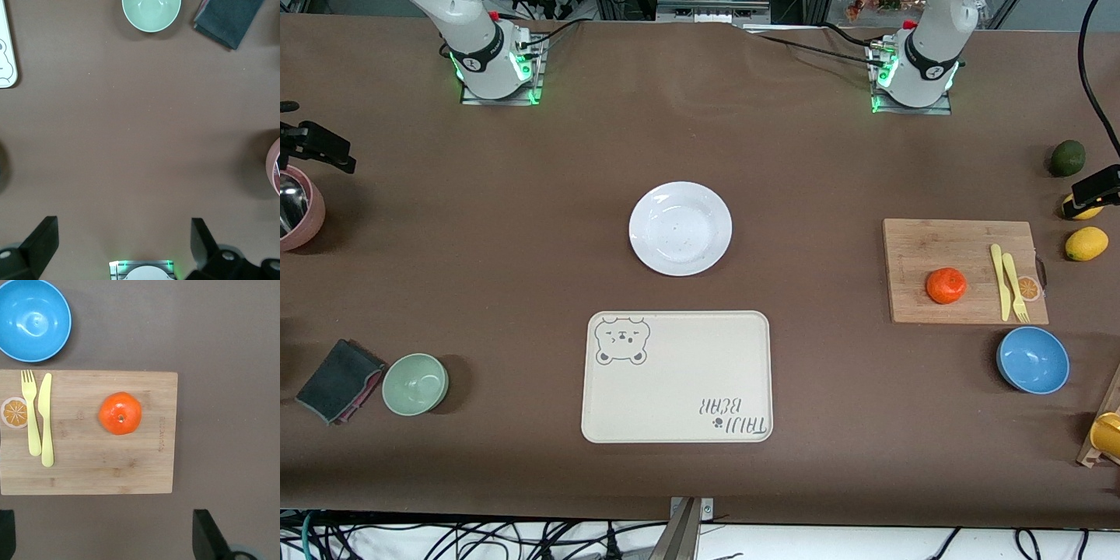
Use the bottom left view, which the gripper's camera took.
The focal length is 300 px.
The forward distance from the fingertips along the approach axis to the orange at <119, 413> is 13.4 inches.
